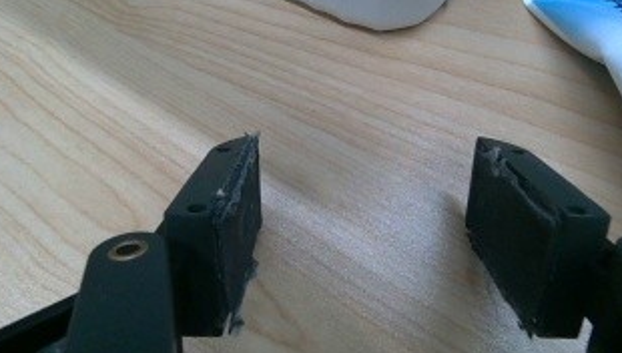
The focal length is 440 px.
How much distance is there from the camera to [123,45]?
0.14 m

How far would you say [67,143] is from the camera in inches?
4.81

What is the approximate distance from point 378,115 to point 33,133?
97 millimetres

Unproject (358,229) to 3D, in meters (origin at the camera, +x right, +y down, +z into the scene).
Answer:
(0.012, 0.013, 0.107)

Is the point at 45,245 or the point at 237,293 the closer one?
the point at 237,293

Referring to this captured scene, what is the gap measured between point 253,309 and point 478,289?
52 mm

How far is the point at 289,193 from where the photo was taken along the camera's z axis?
0.370 feet

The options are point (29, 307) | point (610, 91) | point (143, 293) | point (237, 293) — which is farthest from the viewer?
point (610, 91)

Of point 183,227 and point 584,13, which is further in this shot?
point 584,13

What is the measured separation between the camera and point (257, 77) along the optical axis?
0.13 m

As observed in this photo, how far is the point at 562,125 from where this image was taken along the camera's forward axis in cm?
11.9

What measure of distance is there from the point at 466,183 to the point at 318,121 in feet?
0.14

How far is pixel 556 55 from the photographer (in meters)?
0.13

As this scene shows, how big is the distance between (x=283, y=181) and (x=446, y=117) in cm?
4.9

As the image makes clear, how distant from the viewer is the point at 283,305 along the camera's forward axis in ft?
0.33

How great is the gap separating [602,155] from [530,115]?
21mm

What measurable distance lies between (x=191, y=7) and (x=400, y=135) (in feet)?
0.27

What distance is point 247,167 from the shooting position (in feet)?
0.28

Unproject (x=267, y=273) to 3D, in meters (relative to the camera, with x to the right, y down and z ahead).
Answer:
(-0.010, 0.023, 0.104)

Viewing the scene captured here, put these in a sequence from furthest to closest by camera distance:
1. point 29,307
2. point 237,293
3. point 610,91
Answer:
point 610,91, point 29,307, point 237,293

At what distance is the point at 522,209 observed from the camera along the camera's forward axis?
73mm

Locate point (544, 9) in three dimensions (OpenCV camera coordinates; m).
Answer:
(0.075, -0.054, 0.133)

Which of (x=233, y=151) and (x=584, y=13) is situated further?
(x=584, y=13)
